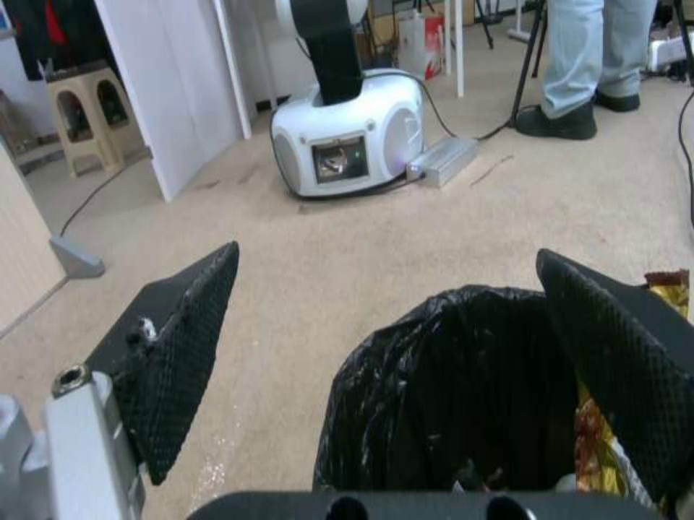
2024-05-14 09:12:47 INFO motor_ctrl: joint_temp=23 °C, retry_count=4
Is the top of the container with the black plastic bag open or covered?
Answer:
Open
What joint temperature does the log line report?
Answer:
23 °C
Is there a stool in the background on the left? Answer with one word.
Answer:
Yes
How much more depth does pixel [603, 138] have than the liner at [448, 390]?
Answer:
83.7 centimetres
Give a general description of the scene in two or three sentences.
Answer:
A gripper with dark, textured fingers is held above a bin lined with a black plastic bag, with a shiny gold wrapper at the right. Behind it, a white and black robot base stands on a beige floor with cables running from it. A person's legs, a beige stool and white panels are also visible in the background.
